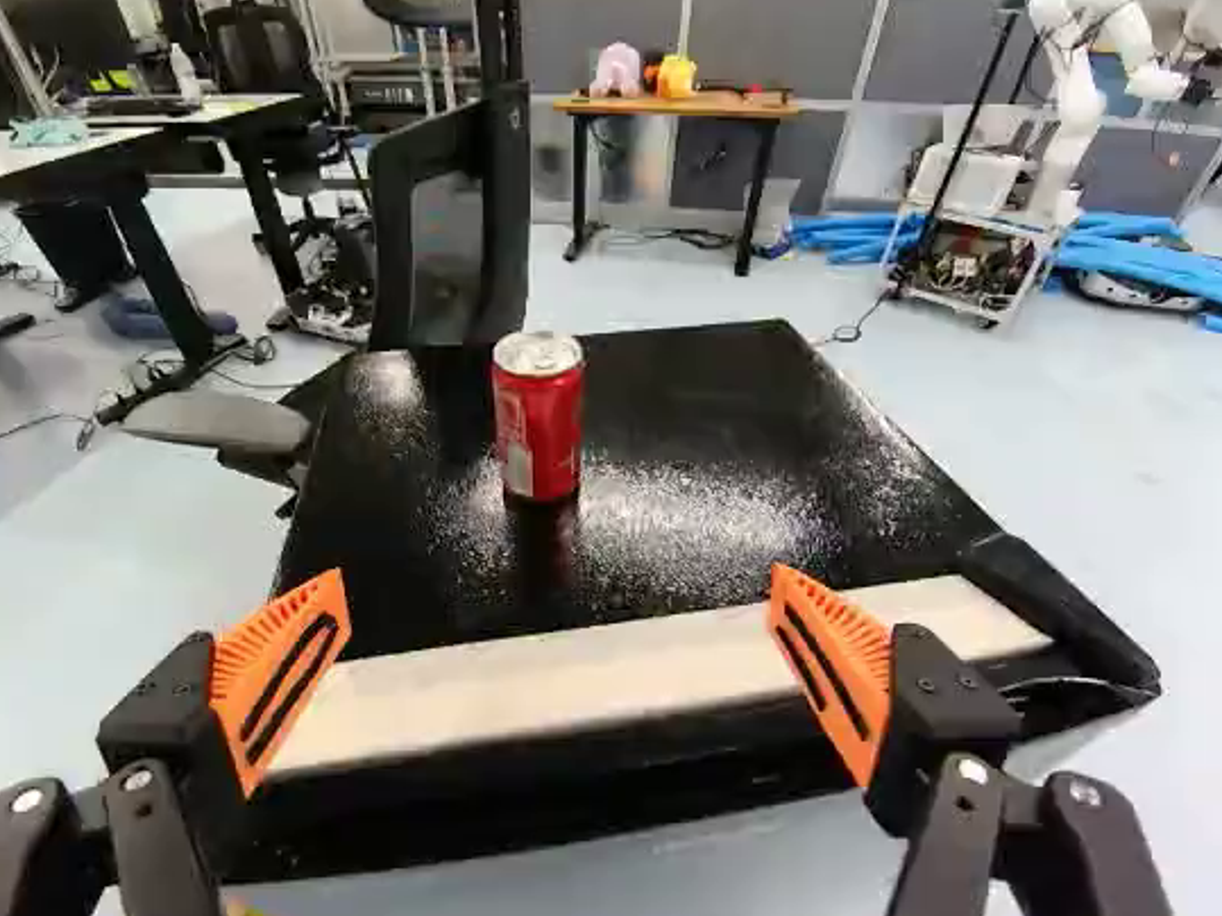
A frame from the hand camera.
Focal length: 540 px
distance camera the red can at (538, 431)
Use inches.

approximately 13.1 inches

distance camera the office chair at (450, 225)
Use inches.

approximately 25.3 inches

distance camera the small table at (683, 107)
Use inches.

approximately 88.8 inches

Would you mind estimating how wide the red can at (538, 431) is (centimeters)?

approximately 5.4 centimeters

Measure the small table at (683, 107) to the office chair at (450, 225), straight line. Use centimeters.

approximately 212.8 centimeters

